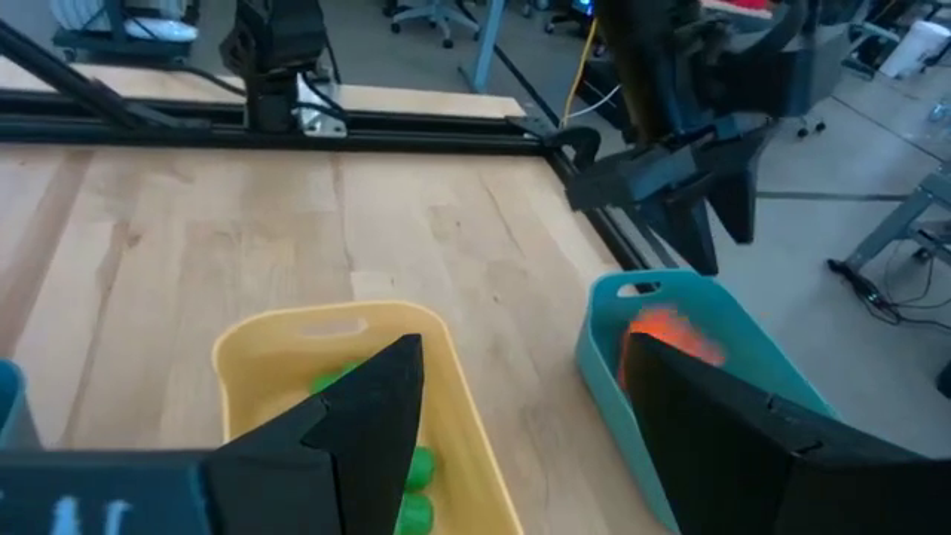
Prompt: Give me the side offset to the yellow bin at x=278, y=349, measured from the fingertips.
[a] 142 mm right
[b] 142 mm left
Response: b

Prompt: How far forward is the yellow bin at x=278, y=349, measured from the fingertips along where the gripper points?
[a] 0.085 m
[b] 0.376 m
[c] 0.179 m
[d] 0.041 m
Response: c

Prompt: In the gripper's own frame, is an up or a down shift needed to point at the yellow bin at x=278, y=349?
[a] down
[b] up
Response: a

